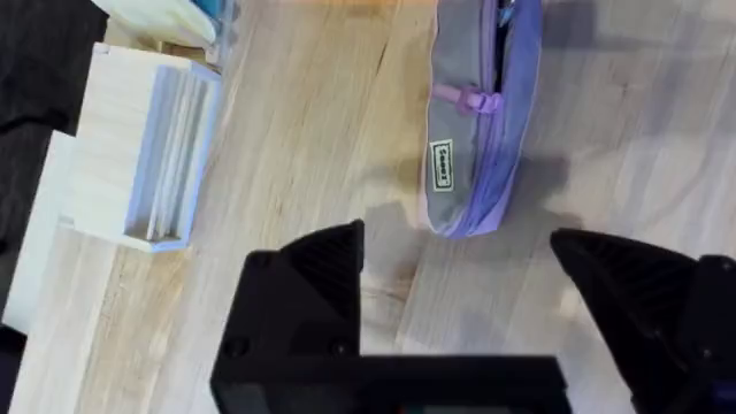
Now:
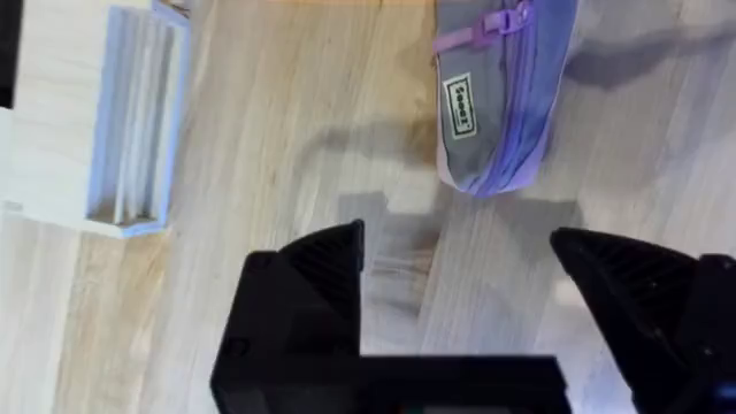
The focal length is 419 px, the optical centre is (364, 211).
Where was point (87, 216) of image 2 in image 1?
[125, 232]
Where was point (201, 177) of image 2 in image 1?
[220, 205]
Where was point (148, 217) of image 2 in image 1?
[174, 236]
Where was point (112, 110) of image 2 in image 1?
[152, 147]
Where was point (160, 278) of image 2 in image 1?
[179, 289]
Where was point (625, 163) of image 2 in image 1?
[577, 215]
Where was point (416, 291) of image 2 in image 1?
[395, 315]
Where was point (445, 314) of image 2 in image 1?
[418, 336]
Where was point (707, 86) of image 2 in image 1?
[649, 154]
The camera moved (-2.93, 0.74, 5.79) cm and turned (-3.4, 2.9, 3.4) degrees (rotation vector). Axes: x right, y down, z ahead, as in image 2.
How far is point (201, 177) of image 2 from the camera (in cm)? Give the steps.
In image 1: (220, 205)
Lens distortion: small
Corrected for the turn = (220, 205) rotated by (3.4, -2.9, -3.4) degrees = (195, 189)
Parallax in y = 189 - 177 = 12 px
Pixels from centre = 189 - 211 = -22 px
Depth = (focal length * move down - pixels from centre * move ahead) / parallax = (419 * 0.74 - (-22) * 5.79) / 12 = (310.06 - (-127.38)) / 12 = 437.44 / 12 = 36.5 cm
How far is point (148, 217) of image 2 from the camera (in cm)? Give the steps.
In image 1: (174, 236)
Lens distortion: small
Corrected for the turn = (174, 236) rotated by (3.4, -2.9, -3.4) degrees = (149, 224)
Parallax in y = 224 - 217 = 7 px, too small to triangulate
Depth by eye ~ 36.5 cm
